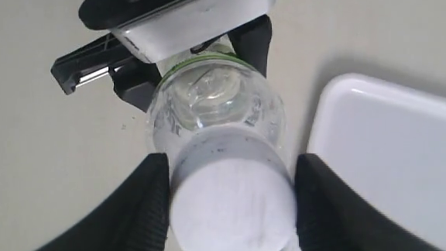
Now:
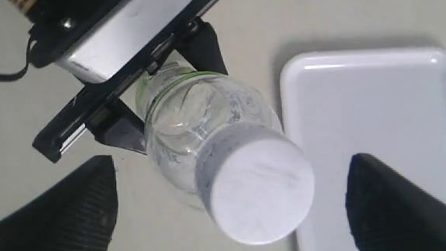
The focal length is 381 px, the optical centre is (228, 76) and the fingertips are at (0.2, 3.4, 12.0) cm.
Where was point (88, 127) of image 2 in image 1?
[110, 73]
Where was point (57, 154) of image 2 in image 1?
[72, 87]
